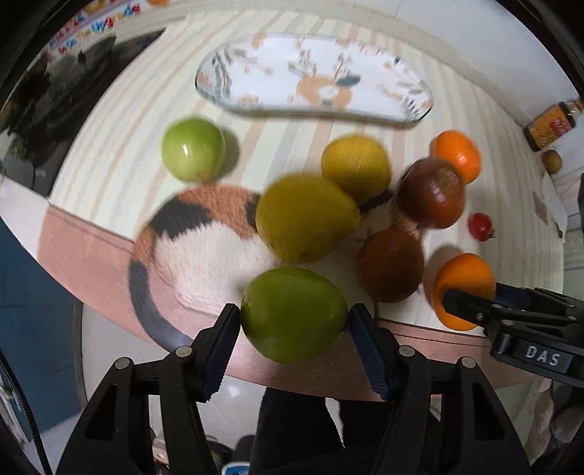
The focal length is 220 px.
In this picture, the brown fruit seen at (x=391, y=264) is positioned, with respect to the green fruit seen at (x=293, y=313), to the right.
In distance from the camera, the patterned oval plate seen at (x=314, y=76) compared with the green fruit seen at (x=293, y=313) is farther.
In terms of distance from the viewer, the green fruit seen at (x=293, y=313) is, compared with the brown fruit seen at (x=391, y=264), closer.
